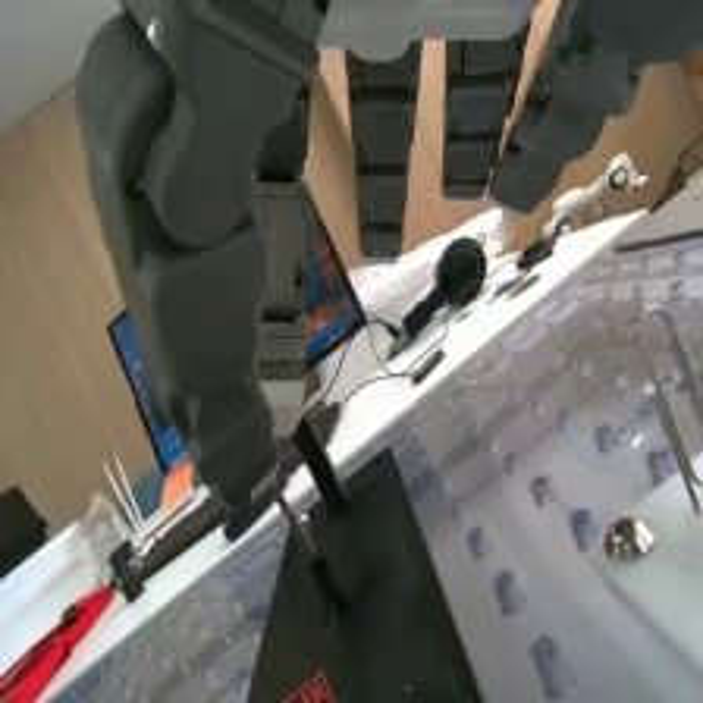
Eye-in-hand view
Prompt: what is distance between point 362,378 and the dark plate seen at 375,597
Report lengths in centimeters. Just the number.
Response: 86.1

Prompt: Which has the larger distance to the camera, point 362,378 or the dark plate seen at 375,597?
Response: point 362,378

Prompt: Quick one: point 466,459 or point 302,541, which is farther out from the camera?
Response: point 466,459

Prompt: Where along the depth axis is point 641,629, counting from the camera in centimeters? Just the number.
Response: 8.5

